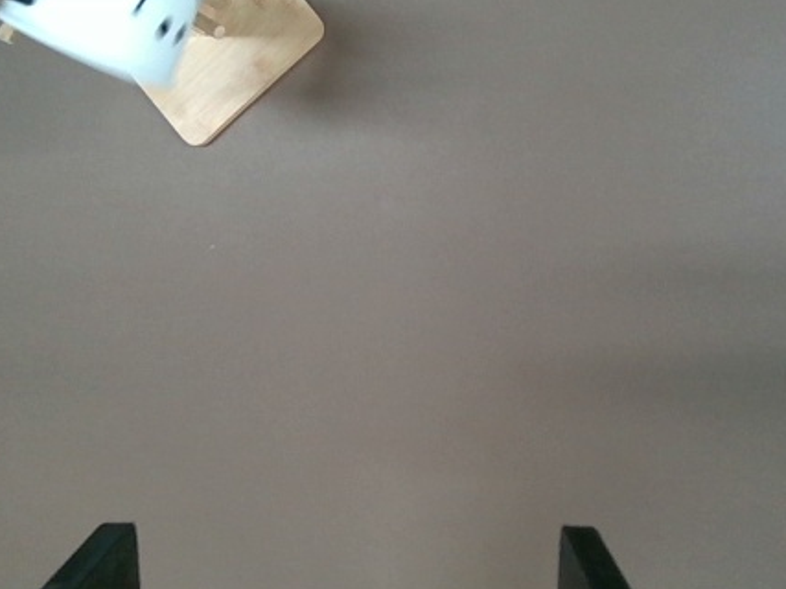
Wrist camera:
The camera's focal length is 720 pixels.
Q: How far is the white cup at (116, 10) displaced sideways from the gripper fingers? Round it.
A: Left by 12 cm
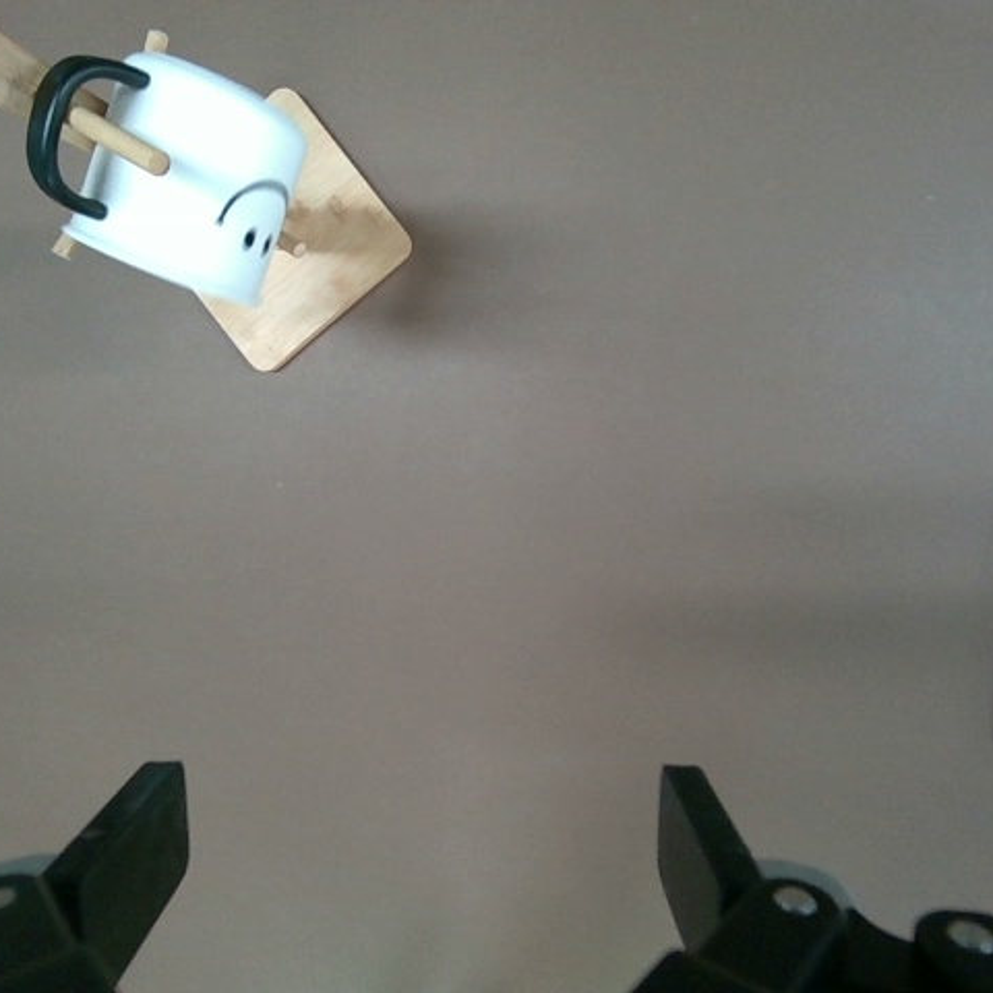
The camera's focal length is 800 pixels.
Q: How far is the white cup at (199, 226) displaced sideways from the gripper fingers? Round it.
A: Left by 11 cm
